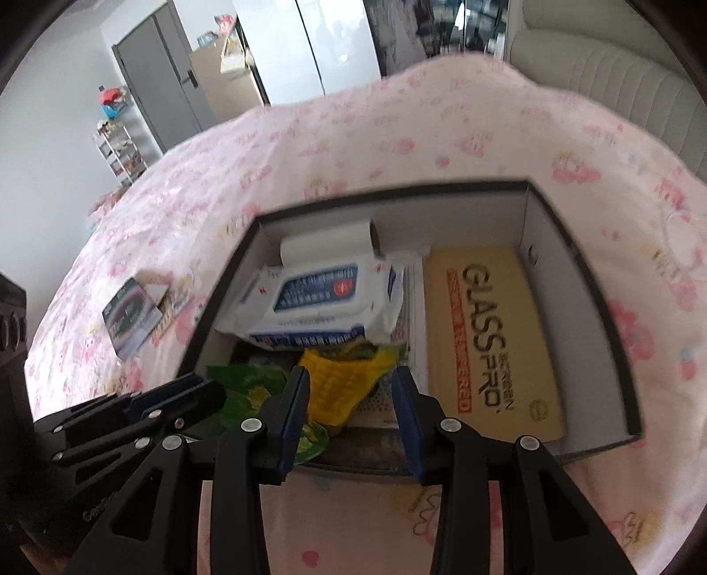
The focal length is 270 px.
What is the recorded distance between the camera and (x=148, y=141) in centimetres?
184.3

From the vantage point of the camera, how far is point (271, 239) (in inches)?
11.36

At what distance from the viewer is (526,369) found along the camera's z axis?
0.18 m

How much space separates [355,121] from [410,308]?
0.66m

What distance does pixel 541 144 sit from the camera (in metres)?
0.31

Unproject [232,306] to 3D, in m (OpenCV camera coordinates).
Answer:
(-0.107, 0.003, 0.232)

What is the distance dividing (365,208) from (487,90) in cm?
64.8

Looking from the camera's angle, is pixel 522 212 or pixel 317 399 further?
pixel 522 212

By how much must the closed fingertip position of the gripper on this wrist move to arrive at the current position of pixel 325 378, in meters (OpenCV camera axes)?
(-0.016, 0.010, 0.032)

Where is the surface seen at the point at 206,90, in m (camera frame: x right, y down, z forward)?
(-1.064, -1.572, 1.337)

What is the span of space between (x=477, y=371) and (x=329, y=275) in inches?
5.82

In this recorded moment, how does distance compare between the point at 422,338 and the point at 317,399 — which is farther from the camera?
the point at 422,338

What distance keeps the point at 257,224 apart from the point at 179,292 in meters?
0.20

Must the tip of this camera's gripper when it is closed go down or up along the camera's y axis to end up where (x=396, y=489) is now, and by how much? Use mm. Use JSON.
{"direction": "down", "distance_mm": 115}

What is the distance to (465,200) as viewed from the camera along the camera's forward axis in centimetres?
23.2

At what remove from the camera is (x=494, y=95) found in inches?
17.91

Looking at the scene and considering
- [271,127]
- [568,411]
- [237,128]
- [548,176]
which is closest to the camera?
[568,411]

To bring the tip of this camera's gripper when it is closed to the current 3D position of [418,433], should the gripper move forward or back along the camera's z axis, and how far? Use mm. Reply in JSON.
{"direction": "back", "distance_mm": 54}

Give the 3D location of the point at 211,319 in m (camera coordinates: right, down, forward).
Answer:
(-0.118, 0.014, 0.211)

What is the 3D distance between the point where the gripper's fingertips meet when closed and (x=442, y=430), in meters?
0.06

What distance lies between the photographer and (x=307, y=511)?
0.18 meters

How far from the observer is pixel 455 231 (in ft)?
0.86

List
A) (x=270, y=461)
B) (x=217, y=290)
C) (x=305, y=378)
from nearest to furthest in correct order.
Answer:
(x=270, y=461) < (x=305, y=378) < (x=217, y=290)

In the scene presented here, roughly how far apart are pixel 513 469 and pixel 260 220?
302 mm

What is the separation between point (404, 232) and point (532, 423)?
0.707 feet

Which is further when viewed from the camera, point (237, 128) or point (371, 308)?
point (237, 128)

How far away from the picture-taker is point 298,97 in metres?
1.43
